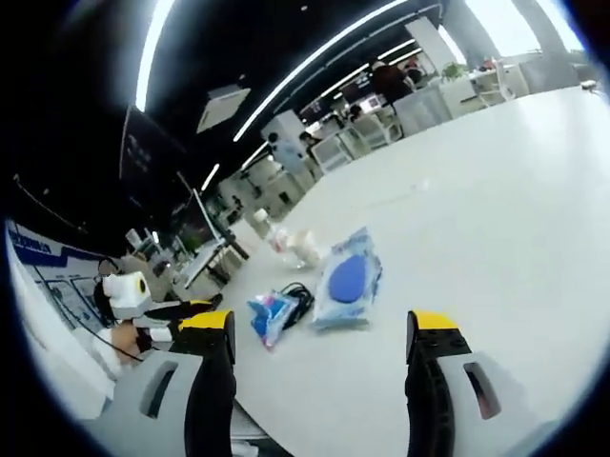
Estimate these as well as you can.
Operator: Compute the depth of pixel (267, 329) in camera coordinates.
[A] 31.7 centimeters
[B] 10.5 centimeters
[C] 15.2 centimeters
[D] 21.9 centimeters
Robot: [A]
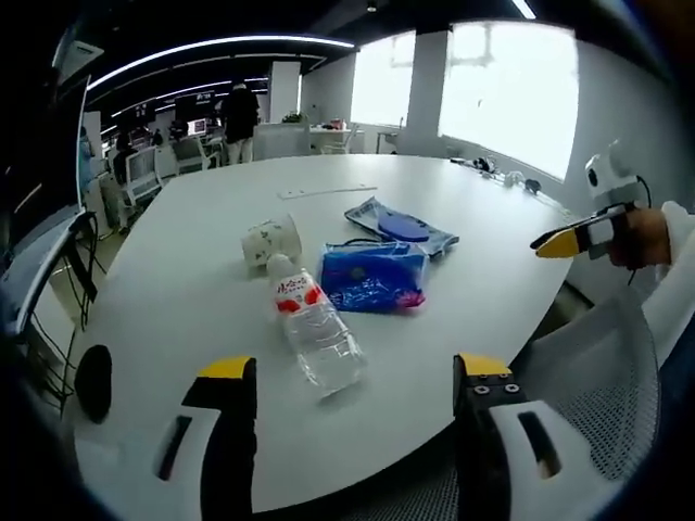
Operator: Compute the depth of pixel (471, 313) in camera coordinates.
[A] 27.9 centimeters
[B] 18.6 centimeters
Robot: [A]
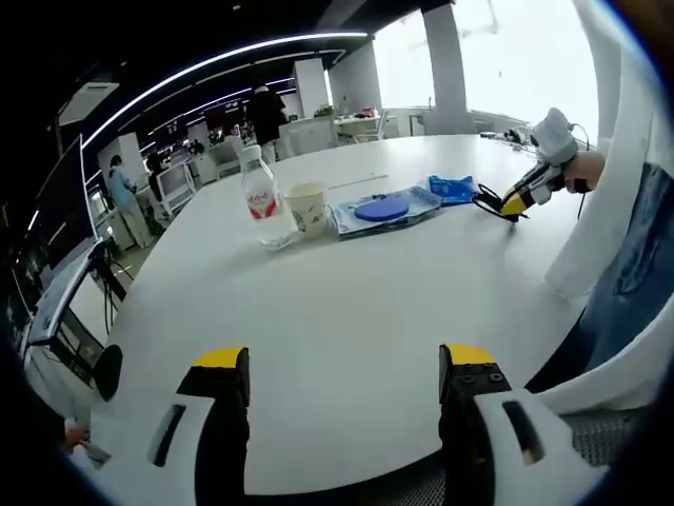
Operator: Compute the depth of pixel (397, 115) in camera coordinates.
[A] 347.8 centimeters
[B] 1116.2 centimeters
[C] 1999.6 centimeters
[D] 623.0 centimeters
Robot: [A]
